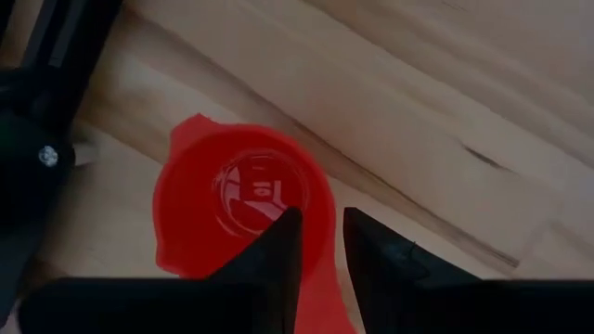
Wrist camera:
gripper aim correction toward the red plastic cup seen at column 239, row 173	left by 4.0 cm, up by 0.1 cm
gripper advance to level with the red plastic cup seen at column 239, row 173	4.7 cm
